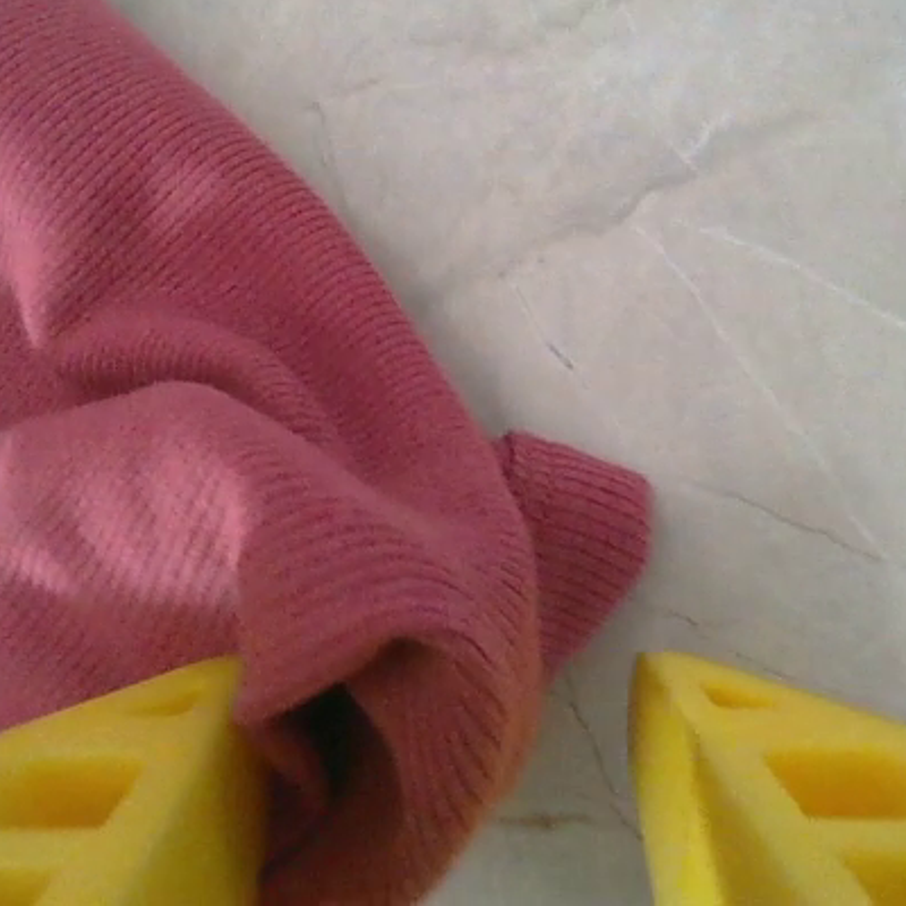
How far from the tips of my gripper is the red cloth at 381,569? 0.020 m
